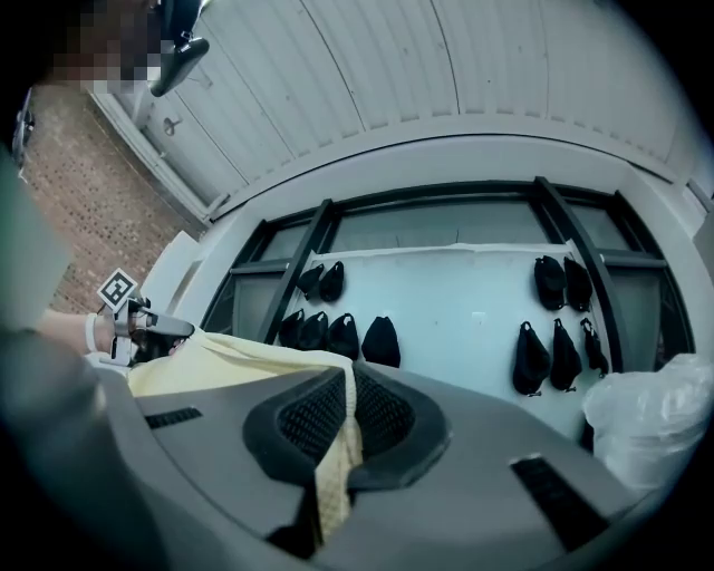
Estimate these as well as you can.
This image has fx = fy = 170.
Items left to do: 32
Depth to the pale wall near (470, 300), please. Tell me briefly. 0.638 m from the camera.
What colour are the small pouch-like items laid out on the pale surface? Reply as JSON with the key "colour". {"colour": "black"}
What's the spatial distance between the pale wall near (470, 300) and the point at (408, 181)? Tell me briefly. That's roughly 0.953 m.
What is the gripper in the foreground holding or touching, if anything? It is touching a piece of pale yellow fabric-like material.
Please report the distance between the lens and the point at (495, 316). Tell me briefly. 0.560 m from the camera.
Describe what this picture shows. A fisheye view from a gripper shows a pale surface with several small black pouch-like items on it in front of a dark-framed window, with a brick surface off to the left.
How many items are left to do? There are 32 items left to do.
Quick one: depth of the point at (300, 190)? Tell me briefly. Depth: 1.390 m.
